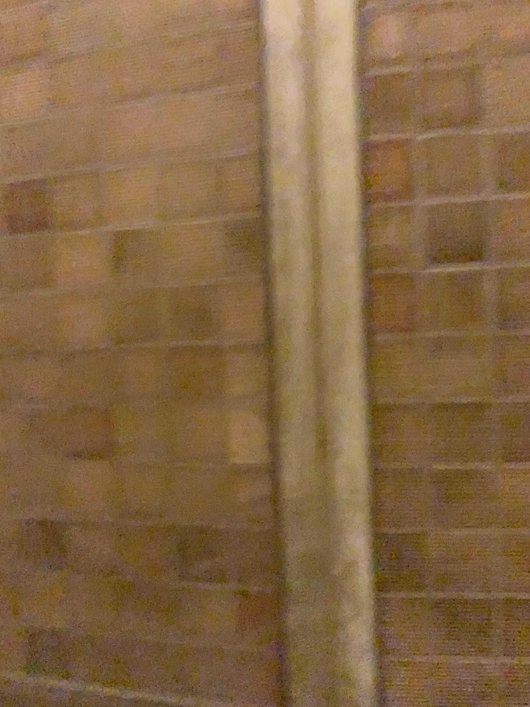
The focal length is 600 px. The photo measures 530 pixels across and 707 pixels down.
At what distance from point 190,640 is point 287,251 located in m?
1.68

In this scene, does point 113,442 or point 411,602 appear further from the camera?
point 113,442

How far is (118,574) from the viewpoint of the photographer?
2596 mm

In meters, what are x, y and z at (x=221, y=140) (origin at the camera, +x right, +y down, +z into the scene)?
(-0.18, -0.85, 2.41)

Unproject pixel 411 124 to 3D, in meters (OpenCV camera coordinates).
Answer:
(0.55, -0.87, 2.27)

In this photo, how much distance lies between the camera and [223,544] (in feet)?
8.08

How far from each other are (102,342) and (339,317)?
1.03 m

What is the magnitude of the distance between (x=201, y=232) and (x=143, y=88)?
658 millimetres

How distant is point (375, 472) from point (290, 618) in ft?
2.26

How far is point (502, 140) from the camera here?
2240mm

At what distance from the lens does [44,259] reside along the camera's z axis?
2639mm

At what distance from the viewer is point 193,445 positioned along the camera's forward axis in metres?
2.48

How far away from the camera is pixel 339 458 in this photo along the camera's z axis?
2.32 meters

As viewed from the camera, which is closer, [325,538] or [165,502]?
[325,538]

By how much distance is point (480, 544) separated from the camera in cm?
229

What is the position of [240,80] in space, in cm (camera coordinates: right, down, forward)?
(-10, -108, 238)

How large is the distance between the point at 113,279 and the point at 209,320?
1.55 feet

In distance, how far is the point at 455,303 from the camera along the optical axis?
7.48 ft

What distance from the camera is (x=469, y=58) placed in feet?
7.35

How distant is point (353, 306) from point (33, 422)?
1518 millimetres

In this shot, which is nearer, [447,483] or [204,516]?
[447,483]
